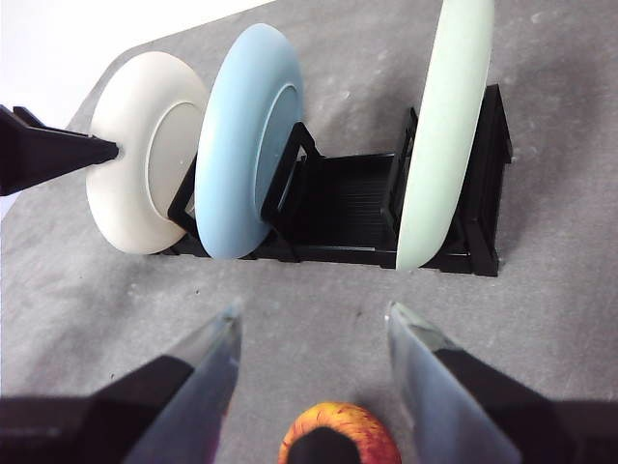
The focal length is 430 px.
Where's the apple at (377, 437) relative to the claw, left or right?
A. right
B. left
A
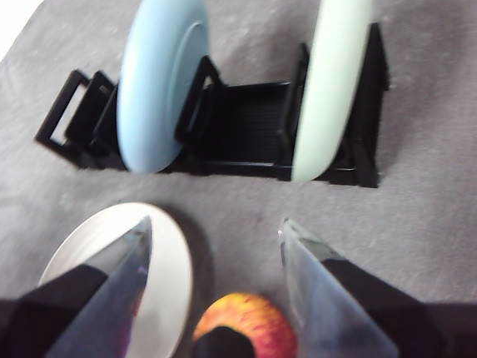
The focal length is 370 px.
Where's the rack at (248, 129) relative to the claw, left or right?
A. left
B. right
B
